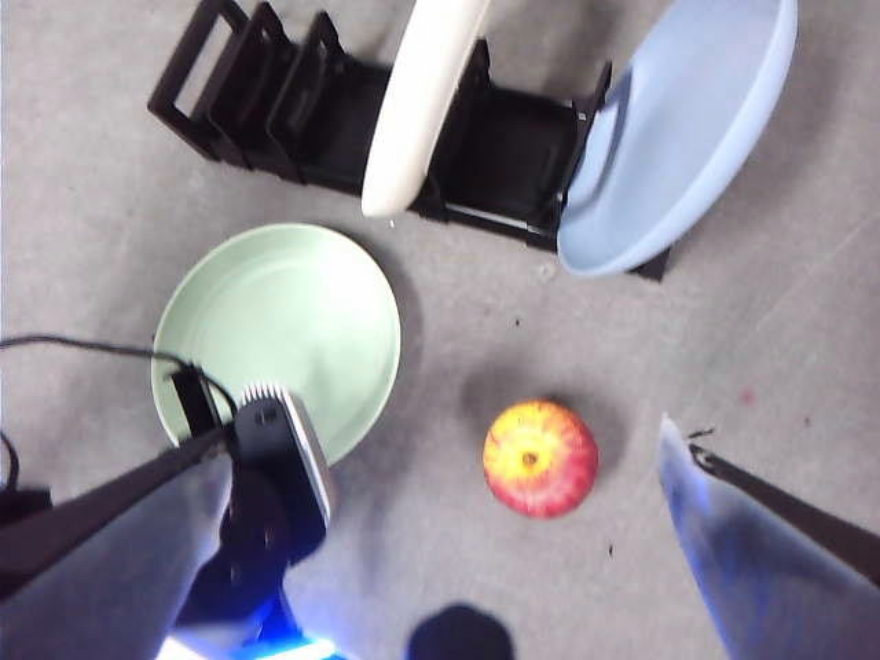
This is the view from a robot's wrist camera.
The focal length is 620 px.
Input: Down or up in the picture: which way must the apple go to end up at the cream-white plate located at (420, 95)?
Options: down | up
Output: up
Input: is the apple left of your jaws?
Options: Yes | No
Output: No
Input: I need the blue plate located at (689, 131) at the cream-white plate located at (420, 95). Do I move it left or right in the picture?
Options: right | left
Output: left
